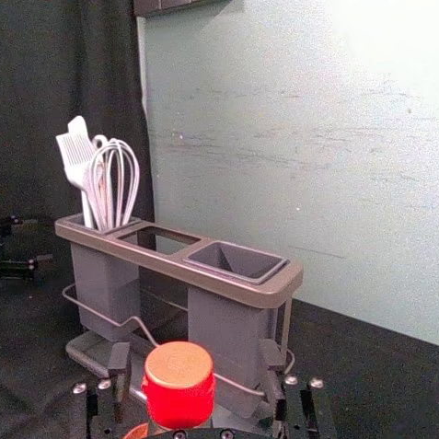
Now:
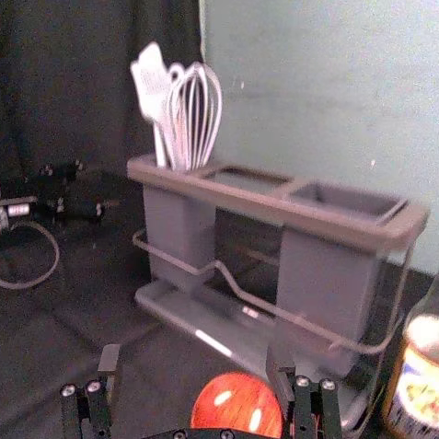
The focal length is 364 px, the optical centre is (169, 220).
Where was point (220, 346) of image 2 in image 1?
[144, 396]
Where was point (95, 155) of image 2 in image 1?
[38, 203]
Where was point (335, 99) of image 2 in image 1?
[262, 153]
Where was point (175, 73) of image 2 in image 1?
[99, 141]
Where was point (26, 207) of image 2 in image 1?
out of view
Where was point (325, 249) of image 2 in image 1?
[221, 304]
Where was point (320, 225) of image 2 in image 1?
[214, 283]
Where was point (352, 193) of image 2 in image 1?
[247, 252]
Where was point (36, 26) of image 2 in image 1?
out of view
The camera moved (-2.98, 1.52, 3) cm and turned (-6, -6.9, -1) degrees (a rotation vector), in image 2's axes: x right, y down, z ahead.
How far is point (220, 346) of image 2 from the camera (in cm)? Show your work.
Same point in image 1: (144, 396)
Lens distortion: small
Without the rotation = (144, 396) rotated by (6, 6.9, 1) degrees = (185, 351)
Disparity in x = 185 - 220 = -35 px
Pixels from centre = 185 - 169 = 16 px
Depth = (focal length · move right - pixels from centre · move ahead) / disparity = (364 · (-2.98) - 16 · 3) / (-35) = (-1084.72 - 48) / (-35) = -1132.72 / (-35) = 32.4 cm
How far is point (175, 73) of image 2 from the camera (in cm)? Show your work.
Same point in image 1: (99, 141)
Lens distortion: small
Without the rotation = (99, 141) rotated by (6, 6.9, 1) degrees = (144, 101)
Disparity in x = 144 - 175 = -31 px
Pixels from centre = 144 - 169 = -25 px
Depth = (focal length · move right - pixels from centre · move ahead) / disparity = (364 · (-2.98) - (-25) · 3) / (-31) = (-1084.72 - (-75)) / (-31) = -1009.72 / (-31) = 32.6 cm
